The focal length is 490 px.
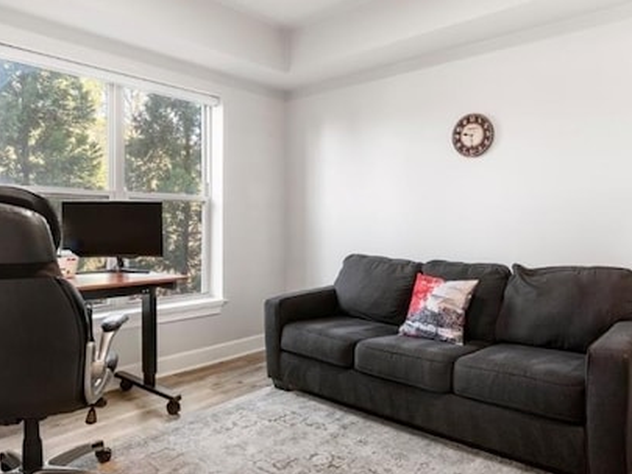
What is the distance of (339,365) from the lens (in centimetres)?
289

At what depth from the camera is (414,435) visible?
8.45 feet

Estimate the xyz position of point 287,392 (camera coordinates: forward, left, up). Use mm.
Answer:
(3256, 179, -1023)

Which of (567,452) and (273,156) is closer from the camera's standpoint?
(567,452)

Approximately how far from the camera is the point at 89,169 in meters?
3.46

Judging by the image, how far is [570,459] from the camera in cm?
202

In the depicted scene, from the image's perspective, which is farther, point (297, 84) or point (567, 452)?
point (297, 84)

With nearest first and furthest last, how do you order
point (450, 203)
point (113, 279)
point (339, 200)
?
point (113, 279)
point (450, 203)
point (339, 200)

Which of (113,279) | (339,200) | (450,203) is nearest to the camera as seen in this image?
(113,279)

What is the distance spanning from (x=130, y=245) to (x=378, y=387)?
5.87 feet

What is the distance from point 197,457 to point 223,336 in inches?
69.9

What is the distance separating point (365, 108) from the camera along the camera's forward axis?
399 cm

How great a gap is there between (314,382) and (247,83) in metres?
2.58

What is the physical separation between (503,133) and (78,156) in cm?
284

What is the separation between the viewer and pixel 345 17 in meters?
3.58

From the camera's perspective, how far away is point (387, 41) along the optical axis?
10.9 ft

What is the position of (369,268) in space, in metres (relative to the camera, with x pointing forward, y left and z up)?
(3.48, -0.38, -0.23)

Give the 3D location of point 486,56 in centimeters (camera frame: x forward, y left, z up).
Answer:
(327, -115, 122)

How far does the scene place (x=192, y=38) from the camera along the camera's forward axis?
3390mm

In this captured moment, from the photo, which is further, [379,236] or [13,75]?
[379,236]

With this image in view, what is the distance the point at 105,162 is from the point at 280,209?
5.13 feet

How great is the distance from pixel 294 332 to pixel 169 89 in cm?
207

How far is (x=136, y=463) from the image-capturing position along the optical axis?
2.33m
